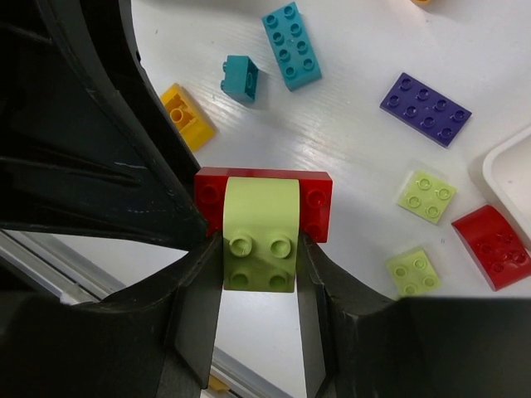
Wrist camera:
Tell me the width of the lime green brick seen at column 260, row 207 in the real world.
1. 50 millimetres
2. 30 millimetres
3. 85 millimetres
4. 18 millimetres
2

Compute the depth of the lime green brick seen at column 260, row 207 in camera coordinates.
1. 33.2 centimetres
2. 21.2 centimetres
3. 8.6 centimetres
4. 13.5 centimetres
4

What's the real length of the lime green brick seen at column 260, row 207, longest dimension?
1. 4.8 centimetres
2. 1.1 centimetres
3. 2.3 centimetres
1

